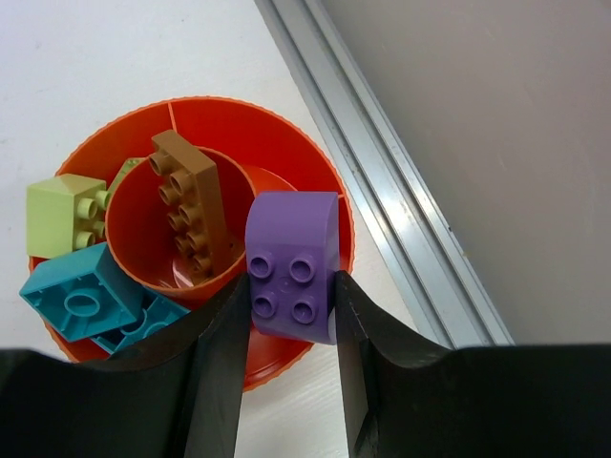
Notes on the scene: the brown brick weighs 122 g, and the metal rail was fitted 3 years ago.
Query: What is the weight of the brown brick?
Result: 122 g
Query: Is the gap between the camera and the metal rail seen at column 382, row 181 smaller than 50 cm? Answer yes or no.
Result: Yes
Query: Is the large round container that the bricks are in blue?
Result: No, the large round container is orange-red.
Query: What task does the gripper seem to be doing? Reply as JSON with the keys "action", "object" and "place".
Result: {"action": "picking up or putting down", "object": "purple brick", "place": "round orange-red container"}
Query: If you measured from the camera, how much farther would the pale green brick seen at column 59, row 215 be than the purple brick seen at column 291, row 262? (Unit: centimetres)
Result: Close to 3.1 cm.
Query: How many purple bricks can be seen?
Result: Just one
